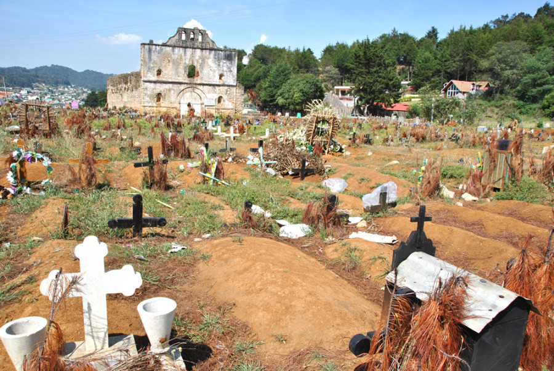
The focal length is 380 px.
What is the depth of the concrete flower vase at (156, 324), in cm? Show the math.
Edge pixels: (157, 296), (157, 352)
Real size ~ 36.5 cm
Apparent size = 352 - 296 = 56 px
Depth = focal length * real size / apparent size = 380 * 36.5 / 56 = 247.7 cm
